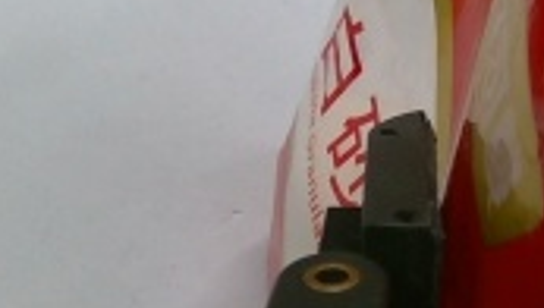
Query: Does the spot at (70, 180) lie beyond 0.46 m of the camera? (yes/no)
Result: No.
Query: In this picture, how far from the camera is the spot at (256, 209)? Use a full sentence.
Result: The range from the camera to the spot at (256, 209) is 0.245 m.
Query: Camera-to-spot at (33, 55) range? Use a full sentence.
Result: The spot at (33, 55) appears at a camera distance of 0.273 m.
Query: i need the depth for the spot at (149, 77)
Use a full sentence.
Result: The spot at (149, 77) lies at roughly 0.270 m from the camera.
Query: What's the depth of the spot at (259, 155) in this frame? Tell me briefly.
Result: The camera depth at the spot at (259, 155) is 0.255 m.
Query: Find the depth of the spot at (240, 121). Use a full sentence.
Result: The distance between the lens and the spot at (240, 121) is 0.262 m.
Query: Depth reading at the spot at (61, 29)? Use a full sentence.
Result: Along the camera's viewing axis, the spot at (61, 29) is 0.279 m out.
